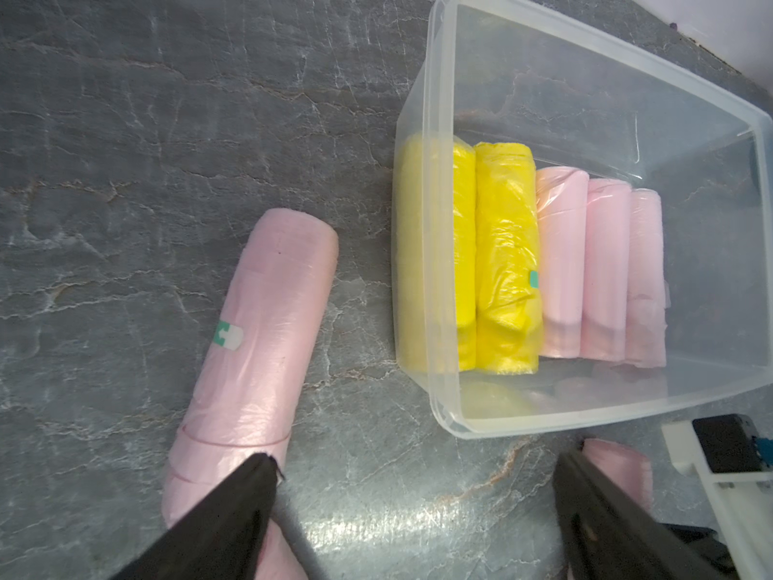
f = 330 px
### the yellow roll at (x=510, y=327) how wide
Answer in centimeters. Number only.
4.0

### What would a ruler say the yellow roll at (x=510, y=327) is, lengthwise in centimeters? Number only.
13.9

